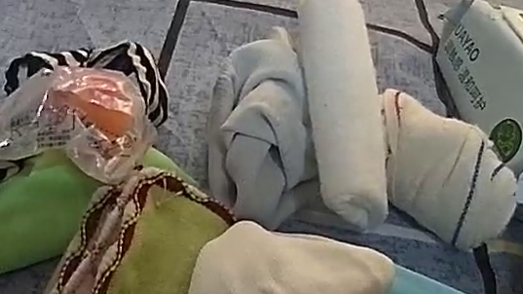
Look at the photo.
Jaw opening for the pale bundled sock at (451, 182)? -> 6.7 cm
the depth at the pale bundled sock at (451, 182)? -> 24.4 cm
